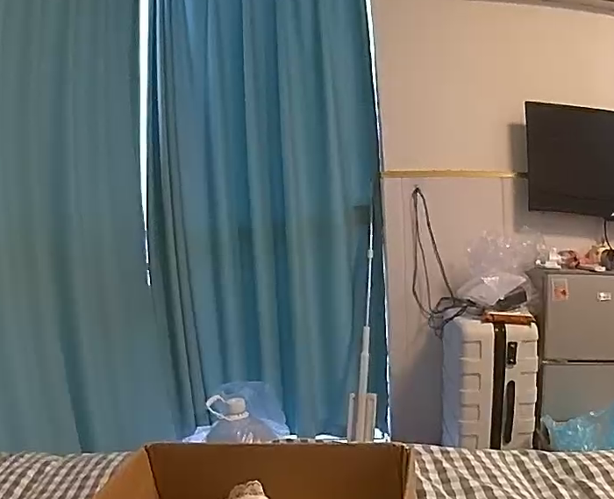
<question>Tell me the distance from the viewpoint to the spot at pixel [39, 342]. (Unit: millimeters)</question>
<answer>1378</answer>
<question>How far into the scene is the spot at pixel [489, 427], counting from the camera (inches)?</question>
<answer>63.2</answer>
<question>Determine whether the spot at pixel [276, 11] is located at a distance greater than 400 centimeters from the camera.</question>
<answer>No.</answer>
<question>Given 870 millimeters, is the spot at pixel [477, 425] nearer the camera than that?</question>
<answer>No.</answer>
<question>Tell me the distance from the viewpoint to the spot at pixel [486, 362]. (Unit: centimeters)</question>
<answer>159.9</answer>
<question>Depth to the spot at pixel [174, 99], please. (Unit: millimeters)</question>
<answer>2183</answer>
